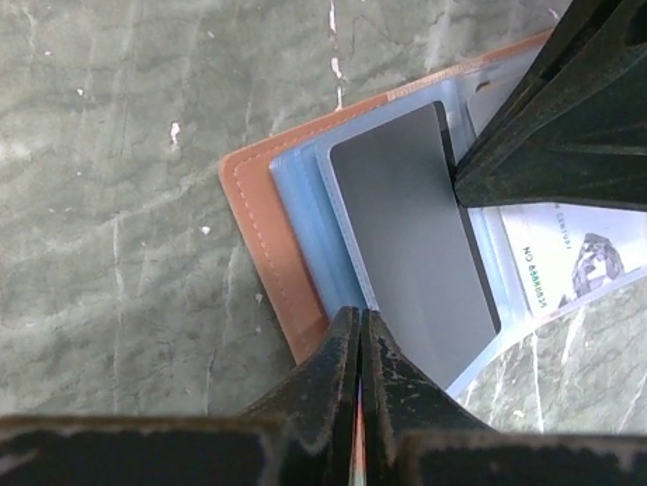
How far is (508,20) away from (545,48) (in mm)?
52

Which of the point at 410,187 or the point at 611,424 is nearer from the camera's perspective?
the point at 410,187

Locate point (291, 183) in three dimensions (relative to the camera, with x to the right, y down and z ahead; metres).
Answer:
(-0.008, -0.016, 0.146)

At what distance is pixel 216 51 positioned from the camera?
146 millimetres

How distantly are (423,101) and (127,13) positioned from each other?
3.33 inches

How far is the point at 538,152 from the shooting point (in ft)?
0.499

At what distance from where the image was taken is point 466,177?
16.8cm

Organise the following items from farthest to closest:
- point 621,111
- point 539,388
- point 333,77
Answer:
point 539,388, point 333,77, point 621,111

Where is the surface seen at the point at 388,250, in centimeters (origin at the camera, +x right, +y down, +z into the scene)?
(1.9, 0.2, 15.9)

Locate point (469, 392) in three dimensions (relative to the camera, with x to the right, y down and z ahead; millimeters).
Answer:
(55, 56, 201)

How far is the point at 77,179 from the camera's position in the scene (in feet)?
0.445

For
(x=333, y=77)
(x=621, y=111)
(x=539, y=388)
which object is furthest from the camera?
(x=539, y=388)

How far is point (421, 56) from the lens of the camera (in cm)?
17.5

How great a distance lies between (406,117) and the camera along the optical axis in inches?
6.42

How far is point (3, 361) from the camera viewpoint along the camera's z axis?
13.3 cm

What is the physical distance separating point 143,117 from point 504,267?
12.6 cm

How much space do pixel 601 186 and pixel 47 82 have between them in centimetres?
14.8

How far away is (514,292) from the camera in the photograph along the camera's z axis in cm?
19.3

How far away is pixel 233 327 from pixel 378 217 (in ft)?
0.169

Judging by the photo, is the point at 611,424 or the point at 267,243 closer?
the point at 267,243

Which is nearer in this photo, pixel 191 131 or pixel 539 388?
pixel 191 131

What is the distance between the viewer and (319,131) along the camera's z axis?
159 mm
